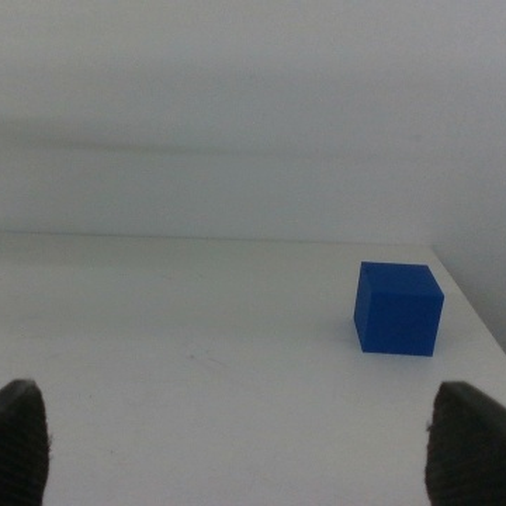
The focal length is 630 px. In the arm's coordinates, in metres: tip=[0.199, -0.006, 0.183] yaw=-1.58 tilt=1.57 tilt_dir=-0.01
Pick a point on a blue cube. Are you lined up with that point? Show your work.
Blue cube: at (399, 300)
Spot straight below the gripper: below the image
Offset right in the image ≈ 0.135 m
Offset up in the image ≈ 0.325 m
Image right, in the arm's axes = (cos(yaw), sin(yaw)) = (cos(-1.58), sin(-1.58)) = (-0.009, -1.000)
Image up, in the arm's axes = (-sin(yaw), cos(yaw)) = (1.000, -0.009)
Move = offset right × image right + offset up × image up = 0.135 × (-0.009, -1.000) + 0.325 × (1.000, -0.009) = (0.324, -0.138) m
Target = tip + move = (0.199, -0.006) + (0.324, -0.138) = (0.523, -0.144) m
Distance to move = √(0.324² + (-0.138)²) = 0.352 m
Lined up (within 0.02 m)? 0.352 ≥ 0.02, so no
